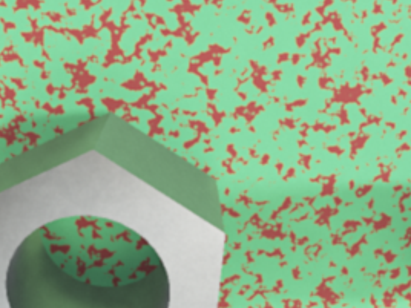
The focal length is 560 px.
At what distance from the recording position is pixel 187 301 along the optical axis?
0.085 m

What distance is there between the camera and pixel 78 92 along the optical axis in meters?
0.094

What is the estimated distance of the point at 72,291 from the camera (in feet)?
0.336

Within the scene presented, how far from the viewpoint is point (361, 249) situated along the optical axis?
4.19 inches

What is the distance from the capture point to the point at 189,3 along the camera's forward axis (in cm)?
9.0

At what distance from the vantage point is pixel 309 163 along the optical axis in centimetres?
10.0
